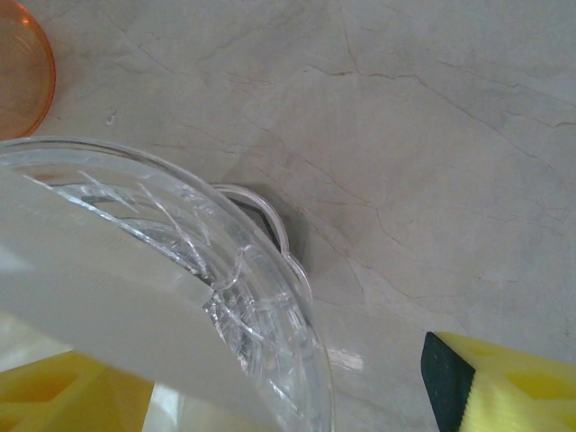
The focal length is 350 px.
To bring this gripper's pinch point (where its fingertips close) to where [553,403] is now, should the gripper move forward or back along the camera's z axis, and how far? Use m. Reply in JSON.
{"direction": "back", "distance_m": 0.034}

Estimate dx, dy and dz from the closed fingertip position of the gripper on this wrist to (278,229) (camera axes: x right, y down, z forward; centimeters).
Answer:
(-0.5, -2.7, 14.2)

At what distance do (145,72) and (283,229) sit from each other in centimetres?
14.2

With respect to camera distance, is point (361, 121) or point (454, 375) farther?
point (361, 121)

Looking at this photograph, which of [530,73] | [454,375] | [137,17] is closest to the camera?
[454,375]

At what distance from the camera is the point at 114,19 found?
0.239 meters

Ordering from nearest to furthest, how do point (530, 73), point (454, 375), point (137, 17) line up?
point (454, 375)
point (530, 73)
point (137, 17)

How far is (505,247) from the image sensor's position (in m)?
0.222

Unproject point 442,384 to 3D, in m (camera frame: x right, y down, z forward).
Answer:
(0.038, 0.040, 0.083)

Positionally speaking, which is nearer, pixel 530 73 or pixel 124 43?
pixel 530 73

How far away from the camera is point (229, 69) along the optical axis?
0.764ft

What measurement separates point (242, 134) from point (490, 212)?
0.167 metres

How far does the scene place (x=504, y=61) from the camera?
8.46 inches

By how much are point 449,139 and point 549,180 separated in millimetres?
66

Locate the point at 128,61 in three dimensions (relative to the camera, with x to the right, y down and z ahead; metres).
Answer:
(-0.106, -0.106, 0.240)

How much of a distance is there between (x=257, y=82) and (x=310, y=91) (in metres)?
0.035

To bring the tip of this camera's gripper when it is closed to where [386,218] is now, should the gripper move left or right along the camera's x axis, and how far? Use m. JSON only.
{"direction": "right", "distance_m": 0.065}

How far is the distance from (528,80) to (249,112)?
0.174 m

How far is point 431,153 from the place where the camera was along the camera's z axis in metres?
0.223

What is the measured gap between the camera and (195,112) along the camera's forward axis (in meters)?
0.237

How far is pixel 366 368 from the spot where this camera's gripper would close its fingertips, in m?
0.167

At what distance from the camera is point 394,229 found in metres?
0.229

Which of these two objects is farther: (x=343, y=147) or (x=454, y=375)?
(x=343, y=147)

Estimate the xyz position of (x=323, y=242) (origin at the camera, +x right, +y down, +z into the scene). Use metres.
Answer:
(0.026, 0.017, 0.234)

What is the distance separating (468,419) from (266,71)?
0.706ft

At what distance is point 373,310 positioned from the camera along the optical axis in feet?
0.766

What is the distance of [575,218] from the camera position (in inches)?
8.53
